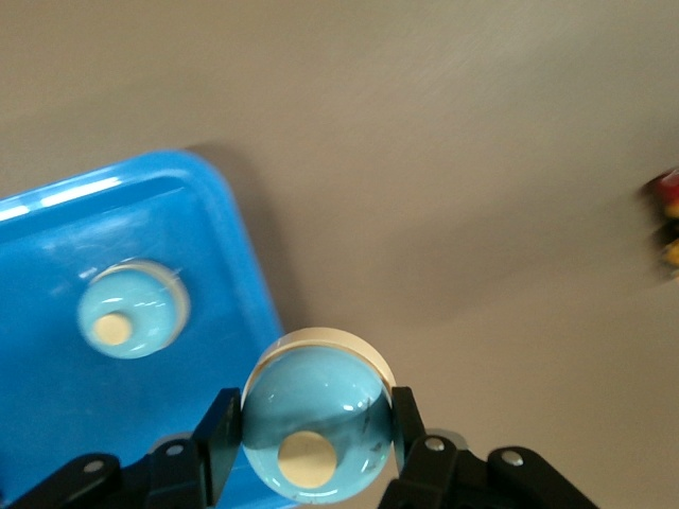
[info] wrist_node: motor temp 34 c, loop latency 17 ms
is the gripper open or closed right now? closed around an object
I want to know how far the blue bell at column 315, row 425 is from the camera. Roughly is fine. 14 cm
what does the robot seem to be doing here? moving blue domes into or out of a tray
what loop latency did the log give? the loop latency was 17 ms.
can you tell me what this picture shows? a black gripper is holding a shiny light blue dome with a cream rim and button by the corner of a blue tray, which has a similar dome in it.
